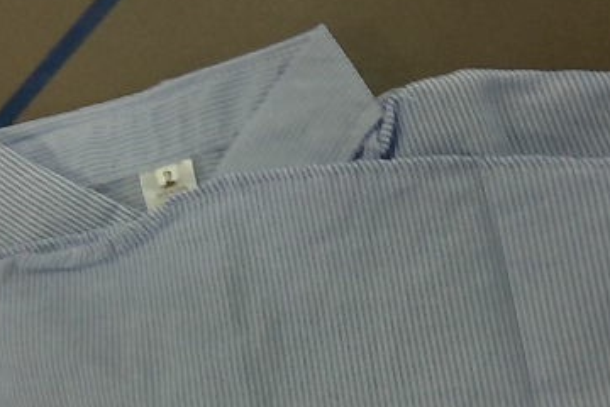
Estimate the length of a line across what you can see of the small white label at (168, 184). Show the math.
Real size: about 2.4 cm
Edges: (143, 193), (194, 176)
Apparent size = sqrt((194 - 143)^2 + (193 - 176)^2) = 54 px
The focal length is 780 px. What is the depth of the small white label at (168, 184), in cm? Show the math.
Depth = focal length * real size / apparent size = 780 * 2.4 / 54 = 34.7 cm
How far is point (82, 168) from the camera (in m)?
0.35
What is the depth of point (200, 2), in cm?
35.4
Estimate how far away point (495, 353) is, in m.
0.30
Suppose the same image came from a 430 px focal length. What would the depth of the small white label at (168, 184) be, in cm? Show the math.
Depth = focal length * real size / apparent size = 430 * 2.4 / 54 = 19.1 cm
